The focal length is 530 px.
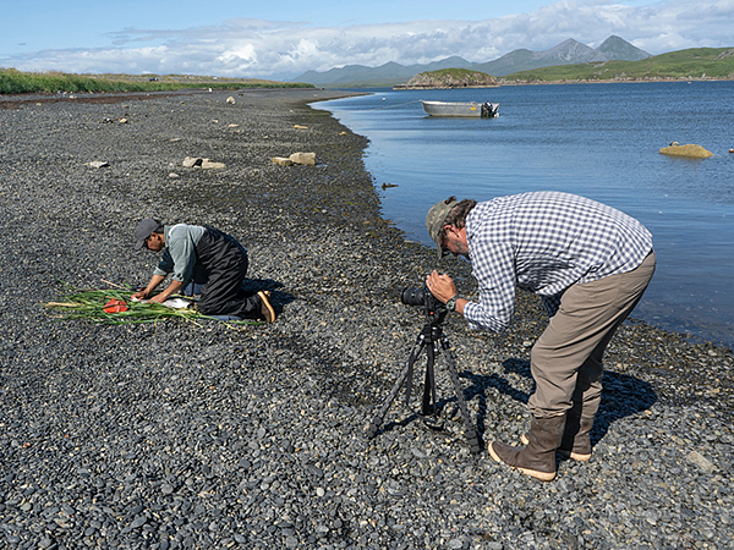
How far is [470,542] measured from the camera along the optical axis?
4.61 metres

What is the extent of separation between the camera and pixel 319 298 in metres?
9.86

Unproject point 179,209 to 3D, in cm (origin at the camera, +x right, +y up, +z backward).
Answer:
(-565, 197, -1599)

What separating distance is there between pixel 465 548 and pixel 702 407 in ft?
12.9

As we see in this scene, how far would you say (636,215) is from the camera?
18.0 metres

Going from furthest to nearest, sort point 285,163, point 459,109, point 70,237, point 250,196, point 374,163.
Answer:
1. point 459,109
2. point 374,163
3. point 285,163
4. point 250,196
5. point 70,237

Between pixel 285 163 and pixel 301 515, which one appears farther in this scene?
pixel 285 163

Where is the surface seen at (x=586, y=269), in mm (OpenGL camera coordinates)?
(1802, 45, -4368)

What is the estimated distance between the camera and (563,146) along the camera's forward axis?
1449 inches

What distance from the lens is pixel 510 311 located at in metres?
4.54

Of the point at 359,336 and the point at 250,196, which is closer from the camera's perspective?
the point at 359,336

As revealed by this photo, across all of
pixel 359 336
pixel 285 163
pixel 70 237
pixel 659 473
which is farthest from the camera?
pixel 285 163

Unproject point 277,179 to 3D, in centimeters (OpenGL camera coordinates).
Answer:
(-350, 373, -2066)

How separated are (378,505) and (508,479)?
134cm

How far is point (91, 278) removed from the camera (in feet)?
34.3

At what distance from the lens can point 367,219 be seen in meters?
15.8

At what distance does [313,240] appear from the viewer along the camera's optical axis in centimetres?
1341

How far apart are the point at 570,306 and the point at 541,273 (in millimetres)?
368

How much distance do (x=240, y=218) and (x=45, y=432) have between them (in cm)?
1003

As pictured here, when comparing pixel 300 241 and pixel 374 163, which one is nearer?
pixel 300 241

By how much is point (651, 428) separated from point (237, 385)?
5032 millimetres

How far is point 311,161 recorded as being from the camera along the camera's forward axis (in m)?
23.8

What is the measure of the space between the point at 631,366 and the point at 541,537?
155 inches
